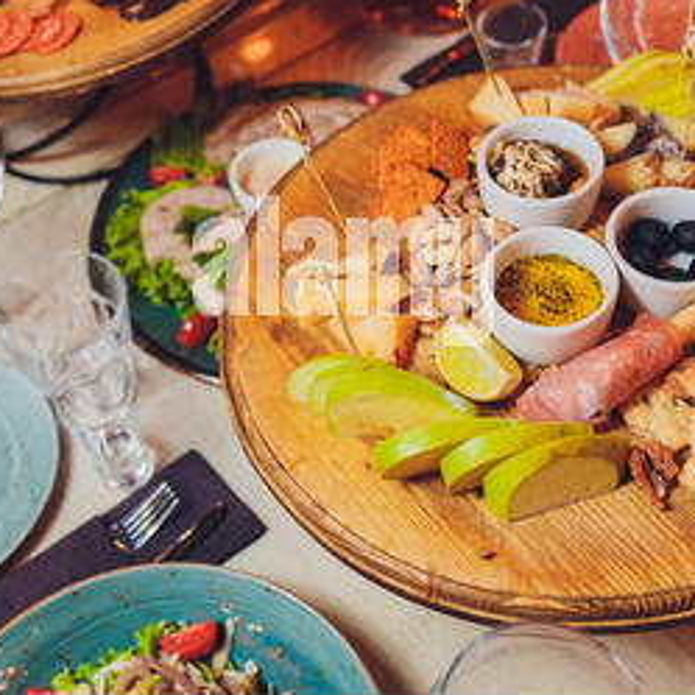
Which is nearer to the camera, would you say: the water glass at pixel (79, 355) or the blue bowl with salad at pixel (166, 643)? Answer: The blue bowl with salad.
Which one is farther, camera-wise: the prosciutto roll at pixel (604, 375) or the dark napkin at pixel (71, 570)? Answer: The dark napkin.
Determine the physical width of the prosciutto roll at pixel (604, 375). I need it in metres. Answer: 0.028 metres.
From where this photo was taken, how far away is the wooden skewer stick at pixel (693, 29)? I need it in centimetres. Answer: 80.3 centimetres.
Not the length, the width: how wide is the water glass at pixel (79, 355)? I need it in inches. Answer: 2.5 inches.
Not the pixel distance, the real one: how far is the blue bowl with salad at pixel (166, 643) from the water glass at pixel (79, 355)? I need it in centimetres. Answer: 19.5 centimetres.
